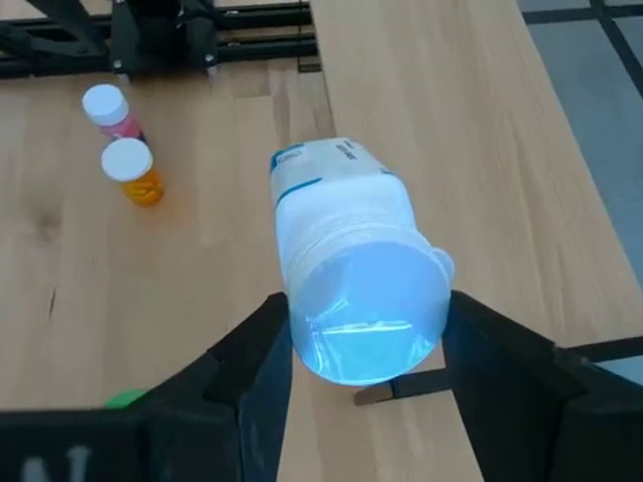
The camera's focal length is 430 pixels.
How much length does the orange bottle located at 126,155 have?
(a) 7.2cm
(b) 19.0cm
(c) 11.7cm
a
Let's figure out how wide the orange bottle located at 126,155 is.
(a) 16.7cm
(b) 33.9cm
(c) 4.0cm
(d) 8.2cm
c
What's the z-distance of the white bottle located at 367,276 from the camera?
(a) 13.8cm
(b) 8.9cm
b
Work out how far the white bottle located at 367,276 is from the orange bottle located at 126,155.
(a) 57.0cm
(b) 26.6cm
(c) 39.0cm
c
